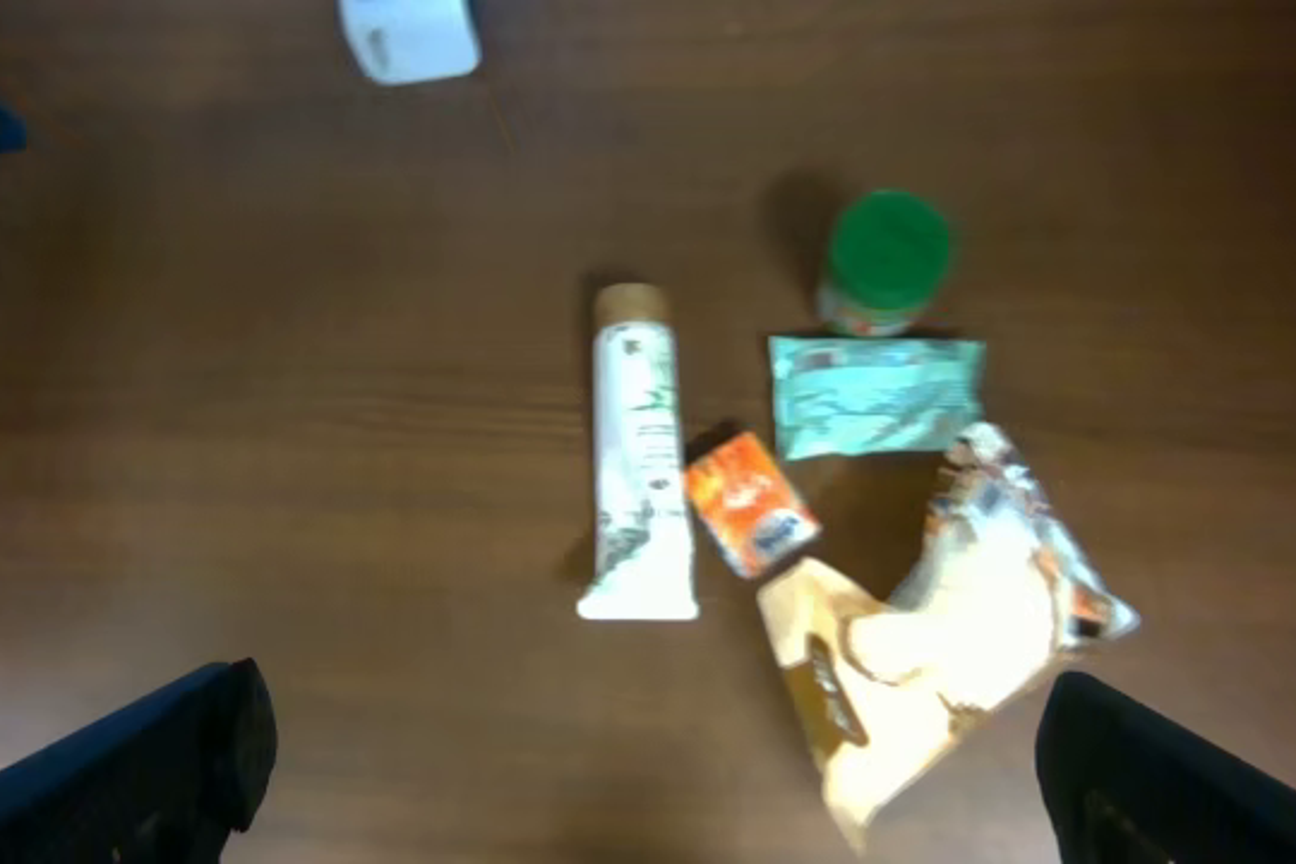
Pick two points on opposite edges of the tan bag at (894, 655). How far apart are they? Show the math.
Real size: about 19.1 cm
Endpoints: (802, 727), (1062, 526)
Size in the image = sqrt((1062 - 802)^2 + (727 - 526)^2) = 329 px
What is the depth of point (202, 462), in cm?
54.7
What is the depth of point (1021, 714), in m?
0.453
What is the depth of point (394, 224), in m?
0.583
